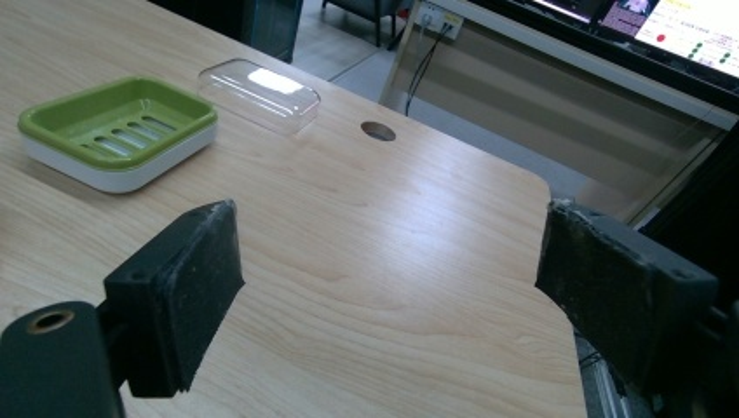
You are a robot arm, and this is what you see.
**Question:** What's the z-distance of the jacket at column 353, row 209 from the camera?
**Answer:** no jacket in this image

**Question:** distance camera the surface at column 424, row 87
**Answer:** ~1.41 m

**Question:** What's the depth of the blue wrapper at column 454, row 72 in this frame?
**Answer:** not in the image

